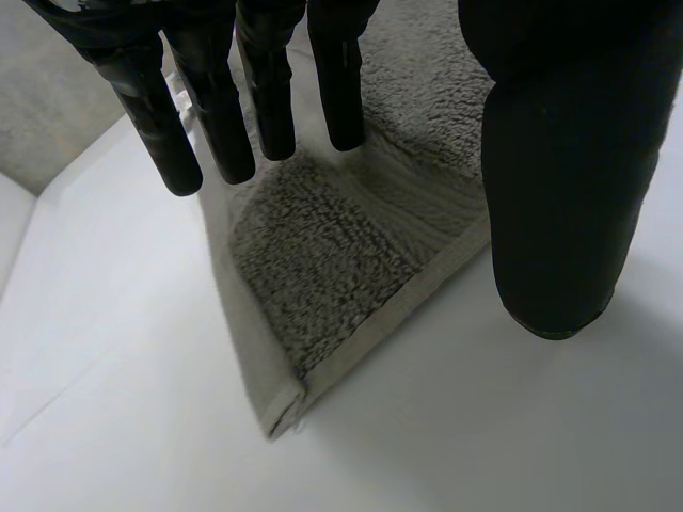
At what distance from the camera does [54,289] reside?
31.8cm

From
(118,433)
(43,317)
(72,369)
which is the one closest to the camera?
(118,433)

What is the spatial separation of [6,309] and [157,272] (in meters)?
0.226

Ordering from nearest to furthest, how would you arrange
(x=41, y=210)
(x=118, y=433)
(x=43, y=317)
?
(x=118, y=433), (x=43, y=317), (x=41, y=210)

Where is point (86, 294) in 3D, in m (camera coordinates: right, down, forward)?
(-0.168, 0.023, 0.274)

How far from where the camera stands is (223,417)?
14.2cm

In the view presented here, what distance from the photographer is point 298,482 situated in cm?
11.6

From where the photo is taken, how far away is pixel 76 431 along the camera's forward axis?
182 mm

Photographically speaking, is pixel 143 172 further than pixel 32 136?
No

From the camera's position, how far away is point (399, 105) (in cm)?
19.8

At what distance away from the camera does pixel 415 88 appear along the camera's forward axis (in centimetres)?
20.1

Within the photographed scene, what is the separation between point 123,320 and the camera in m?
0.222

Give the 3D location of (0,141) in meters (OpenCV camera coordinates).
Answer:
(-0.483, -0.167, 0.587)

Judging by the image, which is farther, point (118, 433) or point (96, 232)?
point (96, 232)

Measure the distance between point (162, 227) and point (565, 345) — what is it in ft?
0.789

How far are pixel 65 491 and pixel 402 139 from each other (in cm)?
19.7

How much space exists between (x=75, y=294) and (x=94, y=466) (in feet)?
0.529

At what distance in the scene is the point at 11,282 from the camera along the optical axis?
40.9 centimetres

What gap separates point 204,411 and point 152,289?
4.01 inches

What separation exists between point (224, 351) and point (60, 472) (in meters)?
0.088

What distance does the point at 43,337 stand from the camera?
0.887 feet

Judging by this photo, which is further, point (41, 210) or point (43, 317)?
point (41, 210)

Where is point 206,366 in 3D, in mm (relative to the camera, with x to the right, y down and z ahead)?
(-53, 41, 162)
